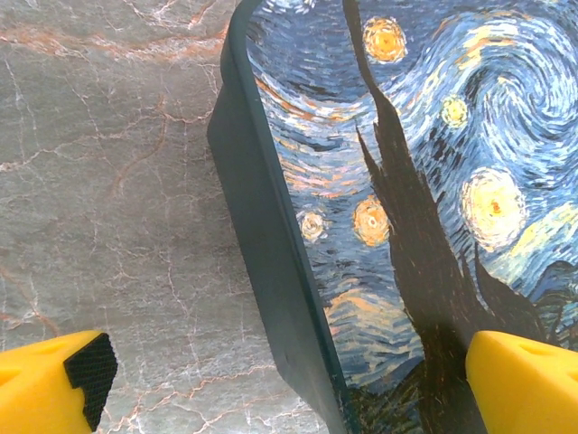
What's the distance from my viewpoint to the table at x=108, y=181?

0.136 m

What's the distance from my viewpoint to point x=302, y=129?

0.081 m

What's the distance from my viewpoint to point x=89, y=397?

0.084 m

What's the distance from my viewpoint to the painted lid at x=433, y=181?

0.092 m

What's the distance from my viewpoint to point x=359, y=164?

0.085 m

